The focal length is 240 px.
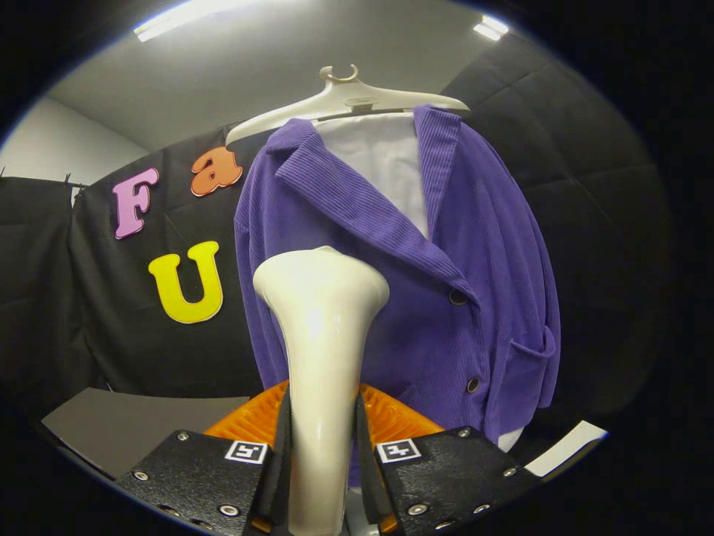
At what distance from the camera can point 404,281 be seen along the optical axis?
0.230m

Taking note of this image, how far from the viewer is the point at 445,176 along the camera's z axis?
0.234 metres

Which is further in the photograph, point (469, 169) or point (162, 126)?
point (162, 126)

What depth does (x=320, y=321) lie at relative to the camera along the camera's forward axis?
0.406 ft

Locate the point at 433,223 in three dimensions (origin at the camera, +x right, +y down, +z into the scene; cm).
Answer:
(8.0, -5.2, 23.8)

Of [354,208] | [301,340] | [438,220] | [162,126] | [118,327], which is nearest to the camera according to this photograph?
[301,340]

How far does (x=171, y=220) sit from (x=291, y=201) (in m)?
0.817

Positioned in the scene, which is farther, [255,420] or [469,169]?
[469,169]

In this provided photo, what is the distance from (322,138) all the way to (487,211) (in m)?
0.211

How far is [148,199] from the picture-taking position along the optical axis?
26.89 inches

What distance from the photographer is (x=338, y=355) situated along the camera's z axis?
11.8 centimetres

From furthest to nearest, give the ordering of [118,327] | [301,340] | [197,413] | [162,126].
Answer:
[162,126]
[118,327]
[197,413]
[301,340]

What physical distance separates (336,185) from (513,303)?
24.0 cm

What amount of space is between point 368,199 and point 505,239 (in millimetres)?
166

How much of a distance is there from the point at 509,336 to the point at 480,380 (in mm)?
64

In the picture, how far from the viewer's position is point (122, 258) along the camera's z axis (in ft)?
2.074

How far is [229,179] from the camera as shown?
2.584 ft

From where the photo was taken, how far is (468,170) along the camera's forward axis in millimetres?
247

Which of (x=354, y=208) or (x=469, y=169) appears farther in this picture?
(x=469, y=169)

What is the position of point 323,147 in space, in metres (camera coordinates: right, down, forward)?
(-0.030, -0.148, 0.229)

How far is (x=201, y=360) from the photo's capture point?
27.75 inches

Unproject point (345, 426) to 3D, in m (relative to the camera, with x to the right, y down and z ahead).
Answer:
(-0.002, 0.091, 0.098)

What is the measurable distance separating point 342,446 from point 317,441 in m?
0.014
